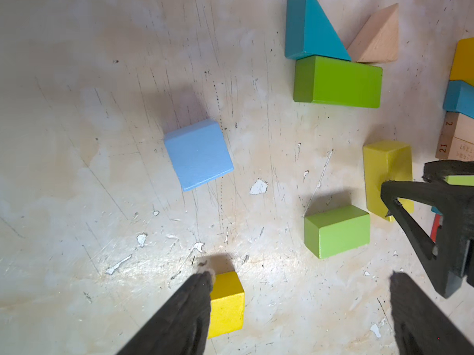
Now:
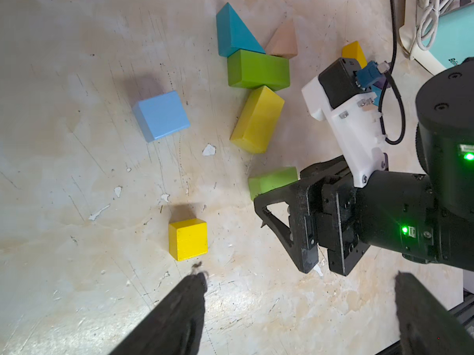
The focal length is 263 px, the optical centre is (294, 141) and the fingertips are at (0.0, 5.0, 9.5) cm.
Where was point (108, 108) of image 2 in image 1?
[134, 135]
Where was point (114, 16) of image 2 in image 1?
[146, 3]
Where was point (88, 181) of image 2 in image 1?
[105, 227]
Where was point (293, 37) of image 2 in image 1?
[393, 32]
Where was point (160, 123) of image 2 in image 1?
[193, 167]
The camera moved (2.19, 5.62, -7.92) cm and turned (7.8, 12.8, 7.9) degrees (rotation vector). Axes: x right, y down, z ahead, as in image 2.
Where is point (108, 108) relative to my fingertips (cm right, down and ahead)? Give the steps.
Match in image 1: (134, 135)
Lens distortion: small
Corrected for the turn = (134, 135) rotated by (-7.8, -12.8, -7.9) degrees = (40, 205)
Disparity in y = 205 - 108 = 97 px
Pixels from centre = 205 - 141 = 64 px
Depth = (focal length * move down - pixels from centre * move ahead) / disparity = (263 * 5.62 - 64 * (-7.92)) / 97 = (1478.06 - (-506.88)) / 97 = 1984.94 / 97 = 20.5 cm
Right of the camera: about -14.5 cm
Down from the camera: about -2.4 cm
Offset = (right, down, depth) - fingertips = (-14.5, -2.4, 20.5) - (0.0, 5.0, 9.5) = (-14.5, -7.4, 11.0) cm
Is that point where the fingertips would close? no
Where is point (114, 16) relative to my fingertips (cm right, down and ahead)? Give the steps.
Match in image 1: (146, 3)
Lens distortion: small
Corrected for the turn = (146, 3) rotated by (-7.8, -12.8, -7.9) degrees = (50, 54)
Disparity in x = 50 - 114 = -64 px
Pixels from centre = 50 - 294 = -244 px
Depth = (focal length * move right - pixels from centre * move ahead) / disparity = (263 * 2.19 - (-244) * (-7.92)) / (-64) = (575.97 - 1932.48) / (-64) = -1356.51 / (-64) = 21.2 cm
Right of the camera: about -14.6 cm
Down from the camera: about -9.4 cm
Offset = (right, down, depth) - fingertips = (-14.6, -9.4, 21.2) - (0.0, 5.0, 9.5) = (-14.6, -14.4, 11.7) cm
Is that point where the fingertips would close? no
